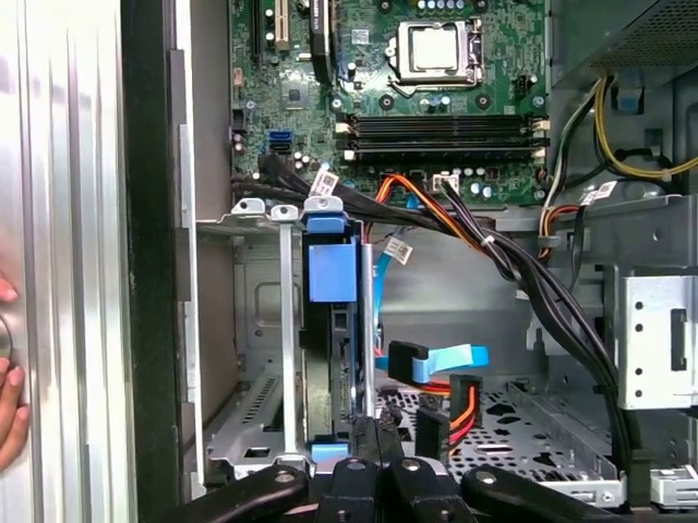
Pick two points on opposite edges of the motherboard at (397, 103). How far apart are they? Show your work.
Physical size: about 24.5 cm
Edge pixels: (231, 103), (546, 103)
Size in pixels = 546 - 231 = 315 px
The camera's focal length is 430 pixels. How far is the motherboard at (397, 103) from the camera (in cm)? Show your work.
Distance = focal length * physical size / size in pixels = 430 * 24.5 / 315 = 33.4 cm
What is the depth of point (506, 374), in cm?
35.9
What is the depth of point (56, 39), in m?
0.349
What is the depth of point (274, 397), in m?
0.288
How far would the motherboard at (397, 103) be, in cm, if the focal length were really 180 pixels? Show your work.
Distance = focal length * physical size / size in pixels = 180 * 24.5 / 315 = 14.0 cm
